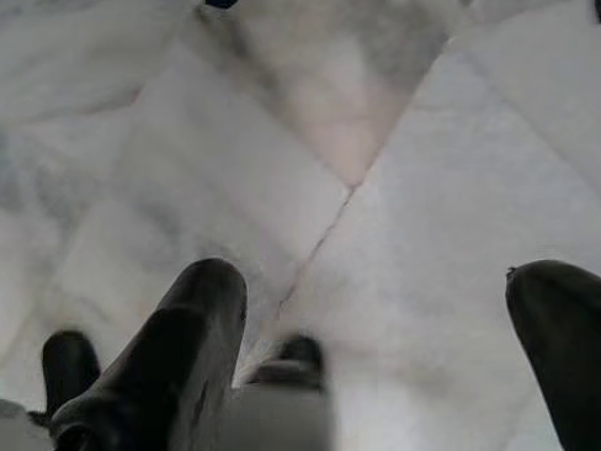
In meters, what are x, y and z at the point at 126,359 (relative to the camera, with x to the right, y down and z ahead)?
(-0.022, 0.017, 0.064)

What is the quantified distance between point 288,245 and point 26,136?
384 mm

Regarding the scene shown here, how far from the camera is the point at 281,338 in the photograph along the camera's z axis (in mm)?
638

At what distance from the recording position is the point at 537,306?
89 mm

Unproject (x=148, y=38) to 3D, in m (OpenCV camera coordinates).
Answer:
(-0.205, -0.251, 0.679)

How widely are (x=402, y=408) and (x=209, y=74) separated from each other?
0.495 m

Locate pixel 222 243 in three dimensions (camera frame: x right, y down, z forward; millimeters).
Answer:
(-101, 23, 652)

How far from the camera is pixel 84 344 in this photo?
645 millimetres

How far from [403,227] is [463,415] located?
243 millimetres

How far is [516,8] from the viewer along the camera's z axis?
2.189 ft

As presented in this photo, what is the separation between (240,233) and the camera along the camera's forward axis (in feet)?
2.139

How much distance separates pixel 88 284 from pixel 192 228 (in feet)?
0.508

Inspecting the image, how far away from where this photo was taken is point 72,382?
0.614 meters

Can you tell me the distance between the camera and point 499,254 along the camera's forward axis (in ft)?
2.072

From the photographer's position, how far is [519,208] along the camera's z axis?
0.637 meters

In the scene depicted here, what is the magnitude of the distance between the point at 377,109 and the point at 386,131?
32 millimetres

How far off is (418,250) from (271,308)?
20.0cm

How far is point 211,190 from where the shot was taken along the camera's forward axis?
658mm
